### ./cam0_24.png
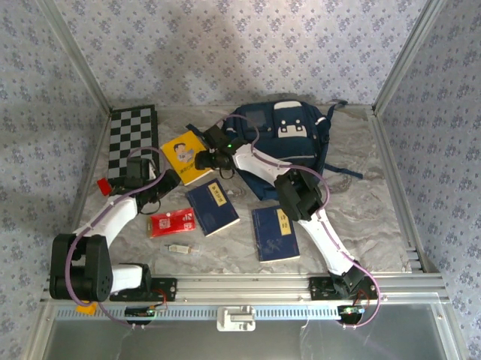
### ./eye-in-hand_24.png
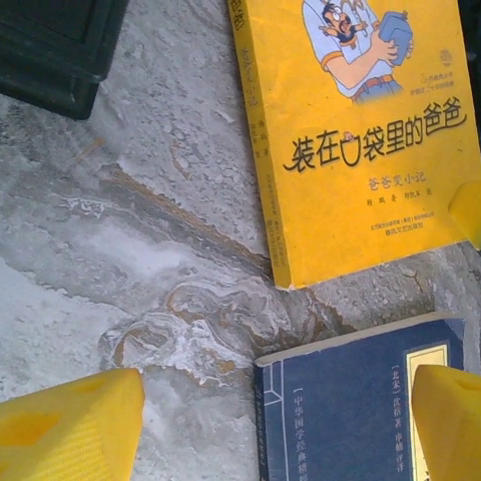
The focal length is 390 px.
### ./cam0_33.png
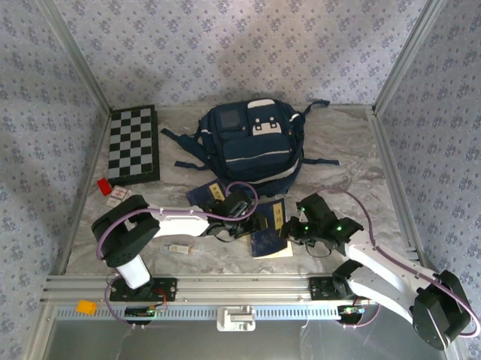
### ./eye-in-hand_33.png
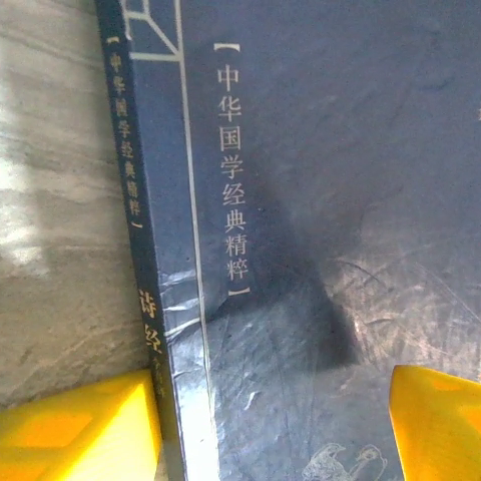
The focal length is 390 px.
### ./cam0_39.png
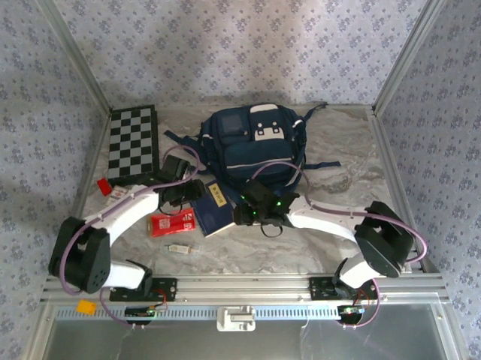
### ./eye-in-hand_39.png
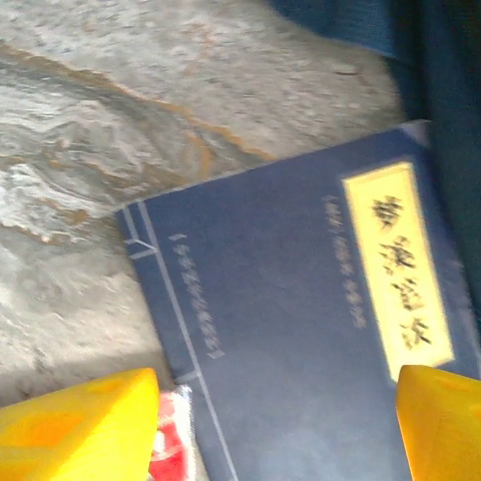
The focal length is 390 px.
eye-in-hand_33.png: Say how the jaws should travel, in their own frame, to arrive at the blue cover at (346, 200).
0.6 in to the right, 1.7 in up and 0.4 in forward.

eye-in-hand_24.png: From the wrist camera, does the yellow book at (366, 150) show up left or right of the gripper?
For the yellow book at (366, 150), it's right.

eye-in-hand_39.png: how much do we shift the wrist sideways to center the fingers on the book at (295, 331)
I'd say 0.4 in to the right.

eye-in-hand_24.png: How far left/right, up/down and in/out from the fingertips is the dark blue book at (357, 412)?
Move 1.7 in to the right, 3.3 in down and 2.5 in forward.

